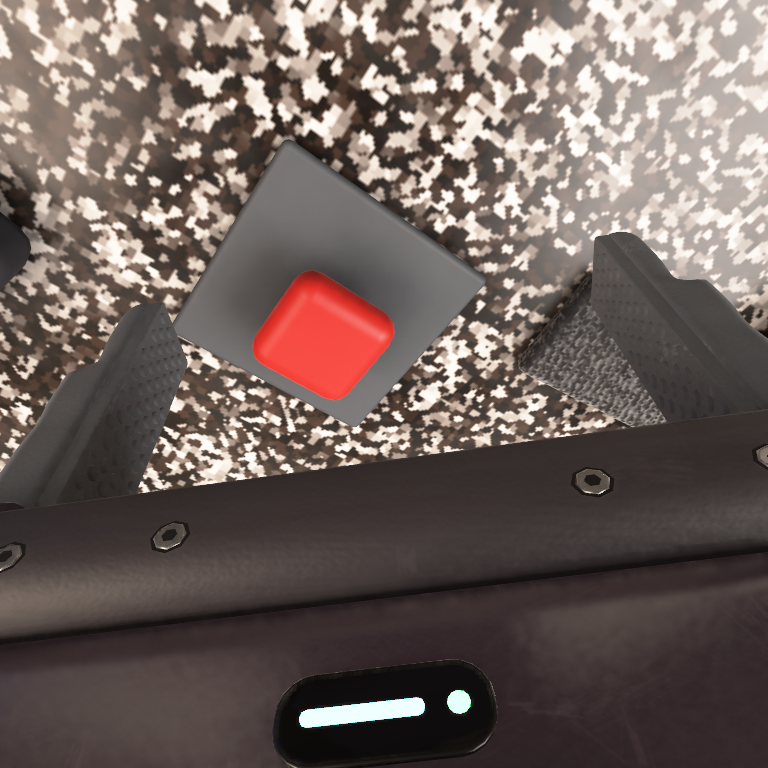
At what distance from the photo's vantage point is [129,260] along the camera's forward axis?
25.4 centimetres

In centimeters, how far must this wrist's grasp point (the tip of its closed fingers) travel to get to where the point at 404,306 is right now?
10.3

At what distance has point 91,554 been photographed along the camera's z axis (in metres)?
0.073

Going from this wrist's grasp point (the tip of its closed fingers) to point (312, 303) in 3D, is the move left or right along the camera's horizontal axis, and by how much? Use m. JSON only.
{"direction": "left", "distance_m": 0.025}

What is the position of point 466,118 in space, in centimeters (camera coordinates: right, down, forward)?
(3.0, -9.8, 22.6)

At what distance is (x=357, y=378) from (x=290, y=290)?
4.5 centimetres

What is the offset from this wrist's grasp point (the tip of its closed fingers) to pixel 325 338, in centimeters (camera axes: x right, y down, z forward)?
(-2.1, 0.4, 7.0)

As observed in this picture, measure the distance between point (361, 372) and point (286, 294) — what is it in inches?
1.68

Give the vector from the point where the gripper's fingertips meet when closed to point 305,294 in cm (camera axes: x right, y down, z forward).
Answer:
(-2.8, -1.1, 6.0)

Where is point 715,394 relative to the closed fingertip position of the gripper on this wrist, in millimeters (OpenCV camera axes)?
(56, 23, -60)

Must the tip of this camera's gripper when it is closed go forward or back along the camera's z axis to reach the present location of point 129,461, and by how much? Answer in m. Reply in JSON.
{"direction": "back", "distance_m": 0.033}

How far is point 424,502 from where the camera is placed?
72 mm

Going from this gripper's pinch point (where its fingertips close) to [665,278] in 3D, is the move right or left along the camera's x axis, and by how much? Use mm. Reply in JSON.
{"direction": "right", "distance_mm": 61}

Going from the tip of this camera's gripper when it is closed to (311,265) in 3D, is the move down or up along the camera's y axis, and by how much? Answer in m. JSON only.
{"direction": "up", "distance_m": 0.027}

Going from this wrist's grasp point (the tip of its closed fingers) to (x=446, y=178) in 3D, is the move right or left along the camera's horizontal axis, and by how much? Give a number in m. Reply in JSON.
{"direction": "right", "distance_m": 0.025}

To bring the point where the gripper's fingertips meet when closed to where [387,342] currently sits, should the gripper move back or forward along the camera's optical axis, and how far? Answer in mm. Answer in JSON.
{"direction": "forward", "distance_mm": 75}

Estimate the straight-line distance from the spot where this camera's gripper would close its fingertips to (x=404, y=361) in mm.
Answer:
119

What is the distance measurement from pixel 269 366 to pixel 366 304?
4.5 cm

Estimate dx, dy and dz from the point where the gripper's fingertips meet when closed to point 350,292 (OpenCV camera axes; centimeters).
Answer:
(-1.2, -1.3, 7.0)

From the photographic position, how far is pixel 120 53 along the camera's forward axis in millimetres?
210
